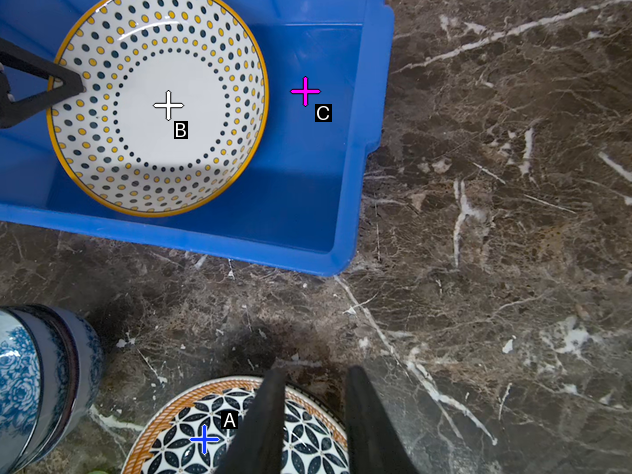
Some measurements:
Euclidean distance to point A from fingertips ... 8.5 inches
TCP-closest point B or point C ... point C
